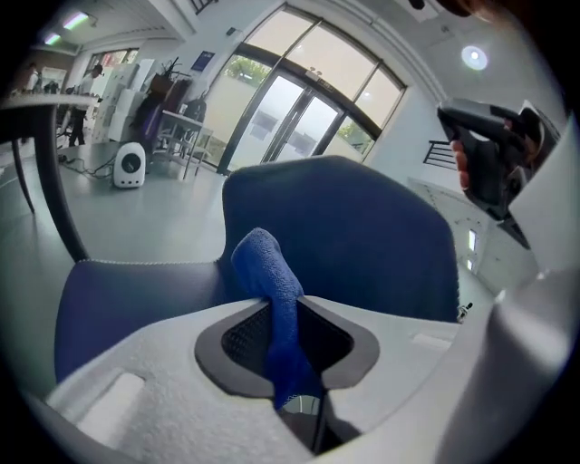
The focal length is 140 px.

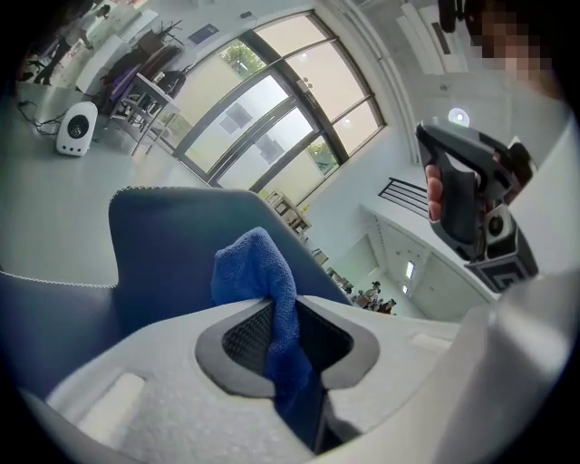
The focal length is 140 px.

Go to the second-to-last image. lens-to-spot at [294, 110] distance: 2.07 m
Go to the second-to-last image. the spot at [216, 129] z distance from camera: 2.08 m
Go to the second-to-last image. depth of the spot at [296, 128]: 2.24 m
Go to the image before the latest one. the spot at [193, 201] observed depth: 1.25 m
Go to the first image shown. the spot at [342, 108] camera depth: 2.07 m
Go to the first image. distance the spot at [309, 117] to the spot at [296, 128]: 0.34 m
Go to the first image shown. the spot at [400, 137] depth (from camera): 2.11 m
